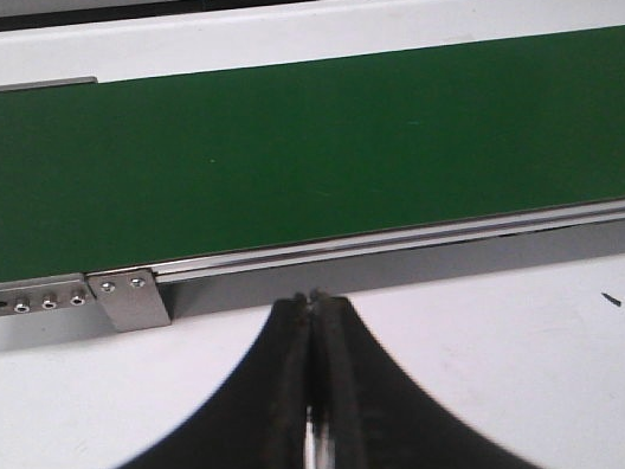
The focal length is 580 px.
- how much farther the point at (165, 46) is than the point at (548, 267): 115 millimeters
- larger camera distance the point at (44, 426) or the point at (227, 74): the point at (227, 74)
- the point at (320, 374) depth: 105 millimeters
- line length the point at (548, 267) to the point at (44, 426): 332 millimeters
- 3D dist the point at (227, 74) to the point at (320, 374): 329 millimeters
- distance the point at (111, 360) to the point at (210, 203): 115 millimeters
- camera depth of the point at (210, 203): 340 millimeters
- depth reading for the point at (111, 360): 359 millimeters
